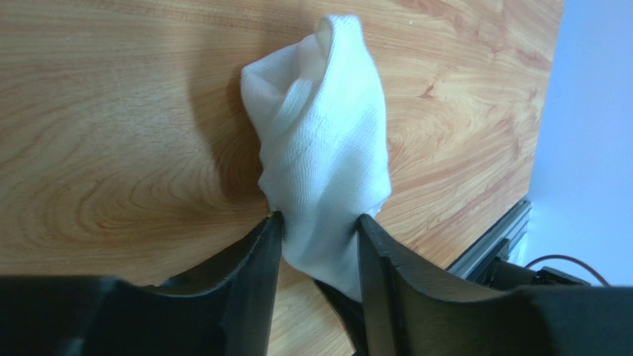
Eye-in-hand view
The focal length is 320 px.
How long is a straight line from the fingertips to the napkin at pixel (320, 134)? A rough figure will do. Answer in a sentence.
The napkin at pixel (320, 134) is 4 centimeters away.
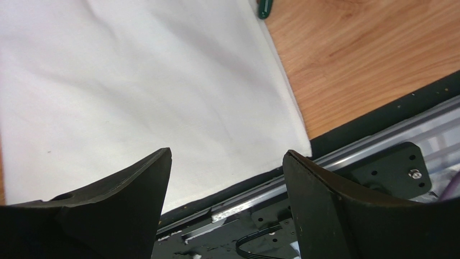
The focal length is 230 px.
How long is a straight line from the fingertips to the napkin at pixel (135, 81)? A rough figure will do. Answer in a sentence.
The napkin at pixel (135, 81) is 14 centimeters away.
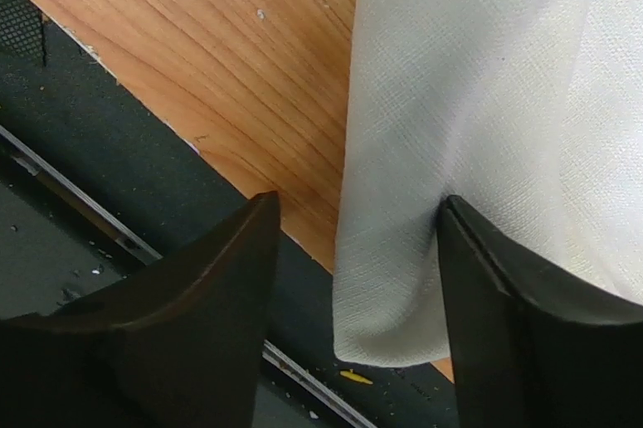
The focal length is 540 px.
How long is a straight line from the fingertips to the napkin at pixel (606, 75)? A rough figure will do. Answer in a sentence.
The napkin at pixel (606, 75) is 8 centimeters away.
